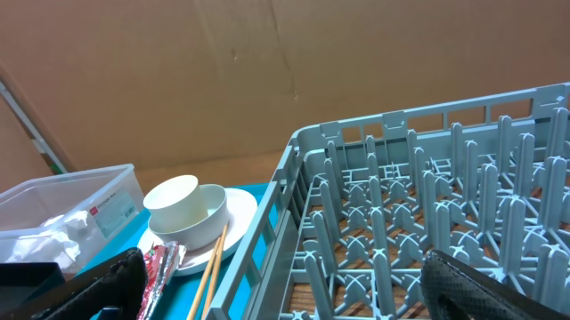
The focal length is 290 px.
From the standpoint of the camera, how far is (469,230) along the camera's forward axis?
30.9 centimetres

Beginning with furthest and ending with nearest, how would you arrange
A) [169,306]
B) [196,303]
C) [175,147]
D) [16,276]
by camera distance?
[175,147] > [16,276] > [169,306] > [196,303]

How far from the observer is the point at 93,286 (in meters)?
0.070

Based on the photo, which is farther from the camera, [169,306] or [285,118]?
[285,118]

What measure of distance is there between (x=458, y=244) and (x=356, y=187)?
0.142m

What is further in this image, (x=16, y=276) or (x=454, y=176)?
(x=16, y=276)

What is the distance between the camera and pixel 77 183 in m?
0.590

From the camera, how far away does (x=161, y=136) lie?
2.439 feet

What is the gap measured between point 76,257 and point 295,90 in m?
0.467

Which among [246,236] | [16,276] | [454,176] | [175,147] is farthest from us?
[175,147]

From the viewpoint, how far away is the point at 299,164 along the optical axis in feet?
1.409

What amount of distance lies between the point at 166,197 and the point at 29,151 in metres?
0.846

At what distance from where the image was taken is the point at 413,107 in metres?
0.542

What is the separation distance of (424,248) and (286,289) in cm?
15.0

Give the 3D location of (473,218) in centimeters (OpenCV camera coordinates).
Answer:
(21.5, 6.7, 32.2)

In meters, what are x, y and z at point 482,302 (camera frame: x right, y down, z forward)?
(0.047, 0.034, 0.067)

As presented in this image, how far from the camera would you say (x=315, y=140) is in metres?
0.458

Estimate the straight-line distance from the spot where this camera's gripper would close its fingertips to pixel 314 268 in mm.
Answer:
137

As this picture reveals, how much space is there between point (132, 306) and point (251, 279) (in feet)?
0.554

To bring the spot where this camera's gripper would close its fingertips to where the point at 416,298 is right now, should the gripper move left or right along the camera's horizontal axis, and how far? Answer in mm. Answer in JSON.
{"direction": "right", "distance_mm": 119}

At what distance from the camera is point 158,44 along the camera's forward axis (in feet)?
2.041

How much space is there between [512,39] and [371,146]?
0.949 feet

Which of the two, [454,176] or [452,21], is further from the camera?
[452,21]

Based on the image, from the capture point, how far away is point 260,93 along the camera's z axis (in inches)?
24.09

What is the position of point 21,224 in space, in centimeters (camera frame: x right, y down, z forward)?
(-55.8, 14.1, 61.3)

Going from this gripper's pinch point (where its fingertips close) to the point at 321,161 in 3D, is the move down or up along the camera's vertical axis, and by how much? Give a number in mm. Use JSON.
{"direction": "up", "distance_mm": 31}

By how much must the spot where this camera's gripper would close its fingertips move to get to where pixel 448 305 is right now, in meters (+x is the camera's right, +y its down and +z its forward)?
(0.047, 0.007, -0.014)
